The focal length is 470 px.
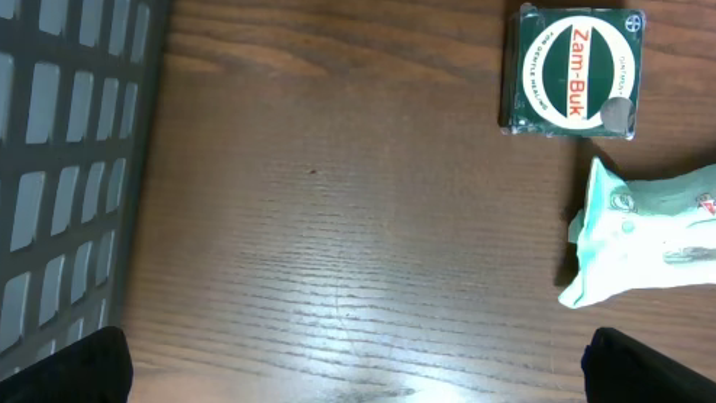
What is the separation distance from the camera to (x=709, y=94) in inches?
10.01

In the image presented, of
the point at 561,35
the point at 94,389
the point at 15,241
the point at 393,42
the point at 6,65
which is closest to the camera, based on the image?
the point at 94,389

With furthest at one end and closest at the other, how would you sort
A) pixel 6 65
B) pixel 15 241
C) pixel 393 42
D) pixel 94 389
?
pixel 393 42 → pixel 15 241 → pixel 6 65 → pixel 94 389

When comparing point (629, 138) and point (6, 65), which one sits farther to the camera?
point (629, 138)

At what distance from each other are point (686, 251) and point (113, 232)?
0.291 meters

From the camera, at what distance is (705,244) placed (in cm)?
23.0

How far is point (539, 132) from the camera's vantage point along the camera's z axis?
26.1 cm

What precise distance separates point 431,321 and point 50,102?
0.218m

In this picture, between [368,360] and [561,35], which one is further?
[368,360]

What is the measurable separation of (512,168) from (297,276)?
13.8cm

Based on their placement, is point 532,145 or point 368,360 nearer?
point 532,145

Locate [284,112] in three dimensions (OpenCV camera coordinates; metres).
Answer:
(-0.042, -0.051, 0.267)

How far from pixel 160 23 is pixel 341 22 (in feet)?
0.329

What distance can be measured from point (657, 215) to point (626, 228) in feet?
0.049

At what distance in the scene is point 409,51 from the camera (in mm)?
259

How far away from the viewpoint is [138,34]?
225 millimetres

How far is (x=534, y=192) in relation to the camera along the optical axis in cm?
26.6

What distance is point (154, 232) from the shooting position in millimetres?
280

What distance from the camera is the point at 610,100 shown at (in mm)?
232

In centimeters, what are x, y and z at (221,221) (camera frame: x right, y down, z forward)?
(-8.1, 1.1, 27.7)

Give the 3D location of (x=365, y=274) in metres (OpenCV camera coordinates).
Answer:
(0.005, 0.043, 0.277)

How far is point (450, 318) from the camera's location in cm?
27.8

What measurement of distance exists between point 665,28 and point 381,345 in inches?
9.32
